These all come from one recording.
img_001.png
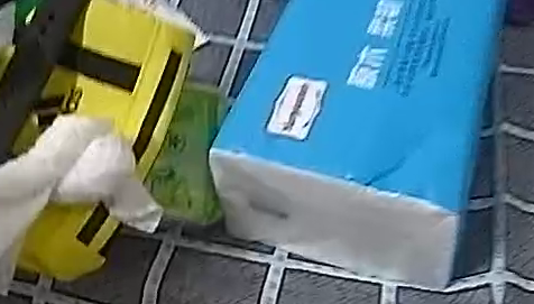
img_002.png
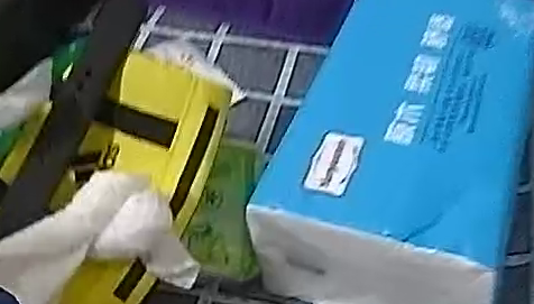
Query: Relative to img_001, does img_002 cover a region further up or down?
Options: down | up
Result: up
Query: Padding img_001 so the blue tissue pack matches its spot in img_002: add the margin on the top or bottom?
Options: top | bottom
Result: top
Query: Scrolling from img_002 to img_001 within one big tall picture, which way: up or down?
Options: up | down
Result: down
